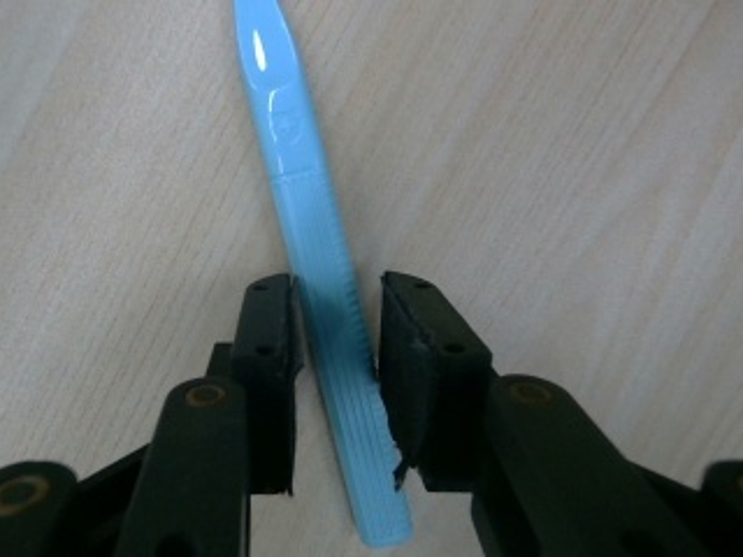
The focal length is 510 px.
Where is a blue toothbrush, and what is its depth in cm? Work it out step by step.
Location: (282, 107)
Endpoints: (297, 276), (349, 263)
Size in pixels = √((349 - 297)² + (276 - 263)²) = 54 px
Physical size ≈ 1.1 cm
Distance = focal length · physical size / size in pixels = 510 · 1.1 / 54 = 10.4 cm
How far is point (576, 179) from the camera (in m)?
0.116
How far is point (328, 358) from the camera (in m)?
0.097
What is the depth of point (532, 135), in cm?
11.3
